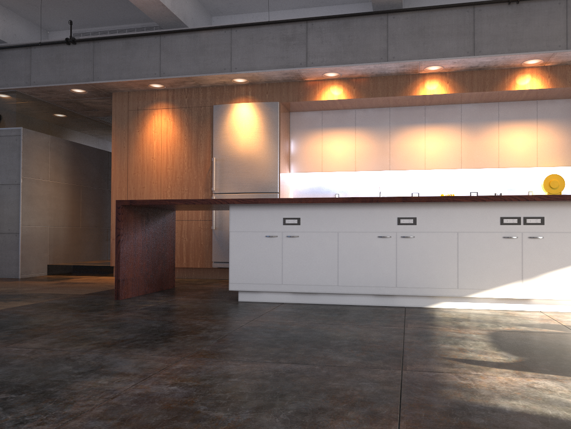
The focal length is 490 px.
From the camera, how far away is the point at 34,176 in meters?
7.26

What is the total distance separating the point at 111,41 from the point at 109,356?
5517 millimetres

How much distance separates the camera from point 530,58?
5.84 metres

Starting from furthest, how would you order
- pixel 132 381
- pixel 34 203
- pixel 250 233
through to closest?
pixel 34 203, pixel 250 233, pixel 132 381

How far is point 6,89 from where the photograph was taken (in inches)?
279

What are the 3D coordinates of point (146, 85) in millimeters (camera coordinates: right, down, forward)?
(-2254, -1959, 6944)

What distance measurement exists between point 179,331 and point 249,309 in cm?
100

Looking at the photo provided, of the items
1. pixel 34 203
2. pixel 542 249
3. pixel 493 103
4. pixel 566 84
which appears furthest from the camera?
pixel 34 203

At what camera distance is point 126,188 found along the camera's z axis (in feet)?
23.7

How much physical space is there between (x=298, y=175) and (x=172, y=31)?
263 centimetres

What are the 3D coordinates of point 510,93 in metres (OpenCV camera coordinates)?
(2.60, -1.68, 6.30)

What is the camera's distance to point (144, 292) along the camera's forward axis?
5174 millimetres

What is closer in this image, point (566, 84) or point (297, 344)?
point (297, 344)

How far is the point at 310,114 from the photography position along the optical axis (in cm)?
723

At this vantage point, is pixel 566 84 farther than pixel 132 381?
Yes

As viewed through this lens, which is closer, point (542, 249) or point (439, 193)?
point (542, 249)

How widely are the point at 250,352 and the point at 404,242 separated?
2088 millimetres

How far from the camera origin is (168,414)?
175 cm

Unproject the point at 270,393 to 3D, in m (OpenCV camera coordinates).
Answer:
(-0.15, 0.67, 1.98)

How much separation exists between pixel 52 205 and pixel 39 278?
1.26 metres

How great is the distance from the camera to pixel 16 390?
6.57 ft

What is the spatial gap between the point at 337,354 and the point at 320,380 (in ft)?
1.56

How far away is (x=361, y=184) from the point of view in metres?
7.30
